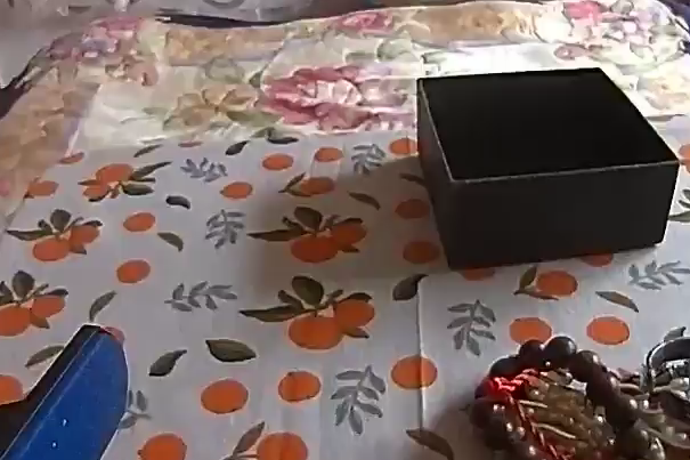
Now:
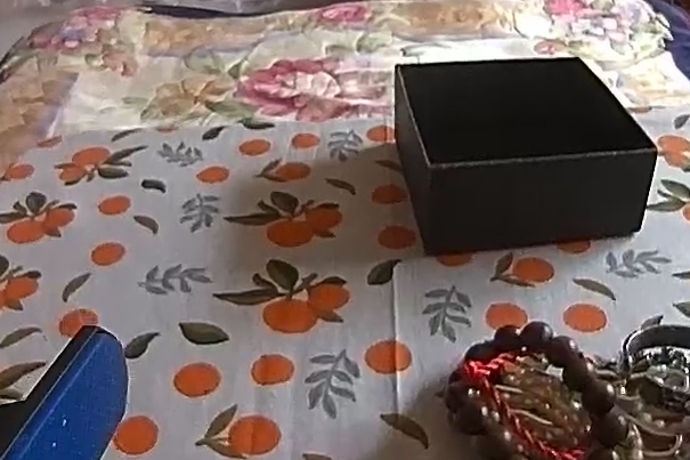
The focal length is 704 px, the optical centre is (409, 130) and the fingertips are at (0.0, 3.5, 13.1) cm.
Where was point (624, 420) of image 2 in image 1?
[647, 434]
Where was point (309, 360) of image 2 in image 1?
[335, 376]
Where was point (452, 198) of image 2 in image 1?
[475, 212]
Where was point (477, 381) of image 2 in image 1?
[502, 396]
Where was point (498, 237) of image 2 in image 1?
[522, 251]
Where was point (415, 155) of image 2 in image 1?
[438, 170]
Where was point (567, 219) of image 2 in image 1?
[590, 232]
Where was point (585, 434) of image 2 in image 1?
[609, 448]
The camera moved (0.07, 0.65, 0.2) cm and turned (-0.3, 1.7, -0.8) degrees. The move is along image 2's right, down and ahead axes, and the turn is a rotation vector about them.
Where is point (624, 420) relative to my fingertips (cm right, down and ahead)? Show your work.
In image 1: (647, 434)
Lens distortion: too large to triangulate
Depth ≈ 25.0 cm
Right of the camera ≈ 8.4 cm
Down from the camera ≈ 11.4 cm
From the fingertips = (right, down, depth) - fingertips = (8.4, 11.4, 25.0) - (0.0, 3.5, 13.1) = (8.4, 7.9, 11.9) cm
Would the fingertips close on that exact spot? no
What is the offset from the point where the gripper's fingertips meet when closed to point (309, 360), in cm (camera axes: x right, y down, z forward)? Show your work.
In image 1: (335, 376)
Lens distortion: too large to triangulate
Depth ≈ 30.6 cm
Right of the camera ≈ -4.6 cm
Down from the camera ≈ 10.4 cm
From the fingertips = (right, down, depth) - fingertips = (-4.6, 10.4, 30.6) - (0.0, 3.5, 13.1) = (-4.6, 6.9, 17.5) cm
Would the fingertips close on that exact spot? no
